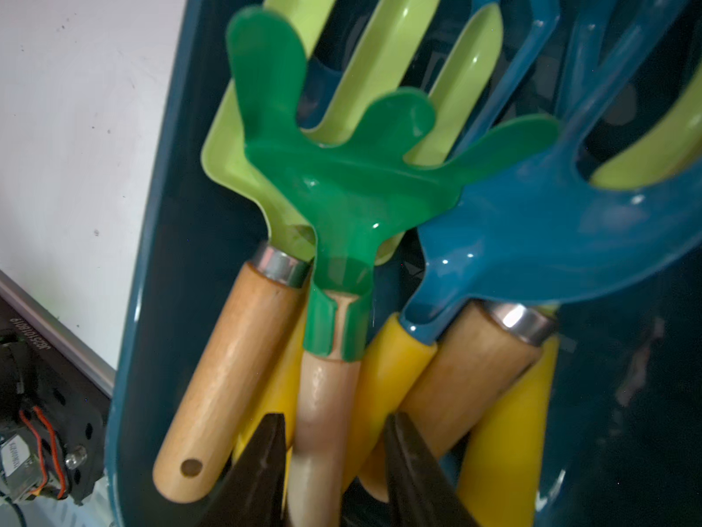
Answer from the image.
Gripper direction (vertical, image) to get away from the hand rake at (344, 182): down.
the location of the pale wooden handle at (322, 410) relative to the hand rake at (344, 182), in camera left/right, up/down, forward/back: 0.6 cm to the left, 5.9 cm down and 0.6 cm back
